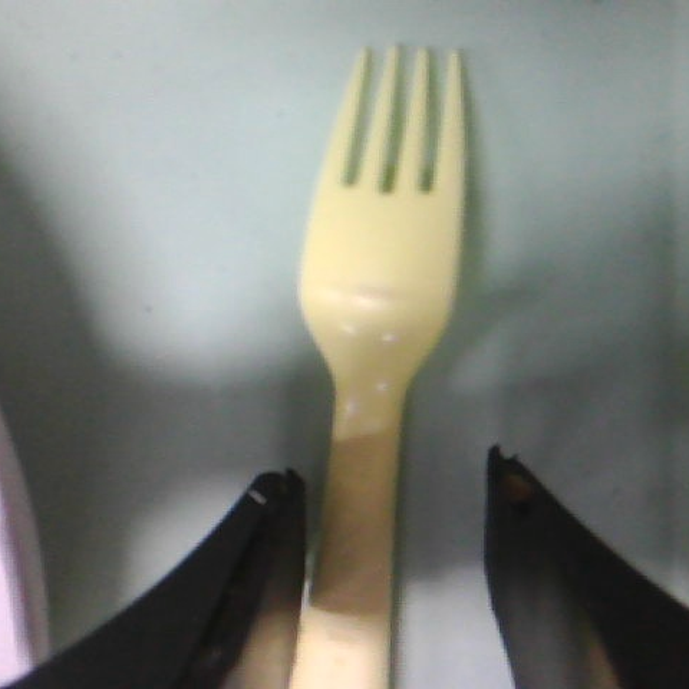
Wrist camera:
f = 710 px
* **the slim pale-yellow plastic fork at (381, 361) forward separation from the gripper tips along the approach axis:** 0.012m.
